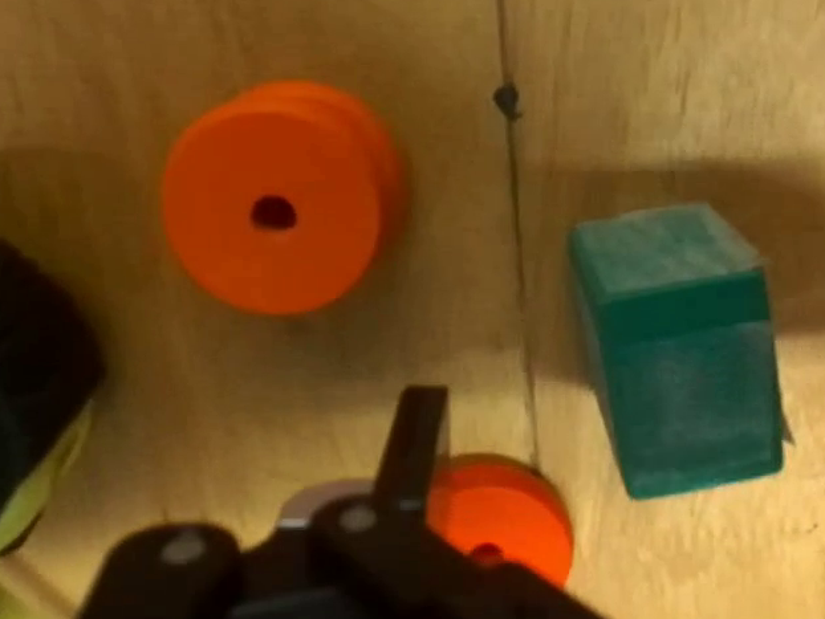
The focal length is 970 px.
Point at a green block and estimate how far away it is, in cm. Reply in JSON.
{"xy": [670, 289], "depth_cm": 15.2}
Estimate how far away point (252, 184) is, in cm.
15.9
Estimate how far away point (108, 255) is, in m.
0.18
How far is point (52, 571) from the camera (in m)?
0.20
